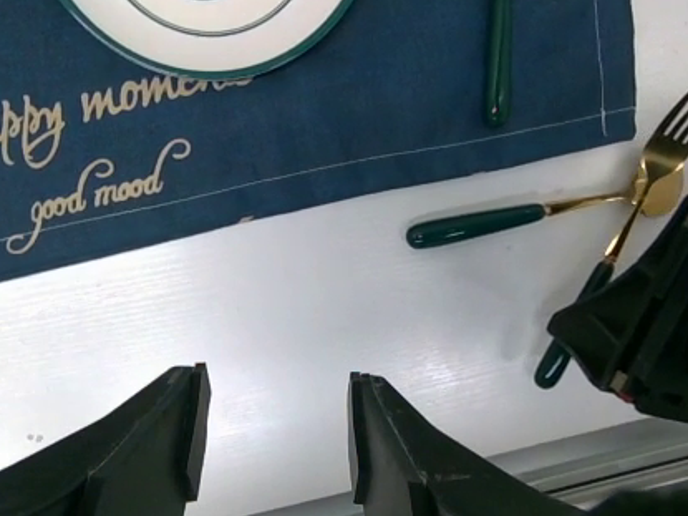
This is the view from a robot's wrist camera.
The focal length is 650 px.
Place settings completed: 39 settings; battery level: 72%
At what distance from the camera does the point at column 499, row 25 appear, in centimeters?
Answer: 38.6 cm
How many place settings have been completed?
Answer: 39 settings have been completed.
Given pixel column 30, row 450 and pixel column 159, row 397, return the one farther from the camera.
Answer: Pixel column 30, row 450
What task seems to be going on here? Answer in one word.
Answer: Table-setting
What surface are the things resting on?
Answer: A white tabletop
The placemat at column 317, row 126 from the point at column 499, row 25, distance, in centimeters?
Answer: 11.8 cm
How far does the point at column 483, row 223 lie from the point of view of this shot, in centimeters?
Answer: 40.0 cm
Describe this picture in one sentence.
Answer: Black gripper jaws are over a white surface with a dark blue printed cloth, part of a plate, and green-handled gold cutlery, with another black device at the right.
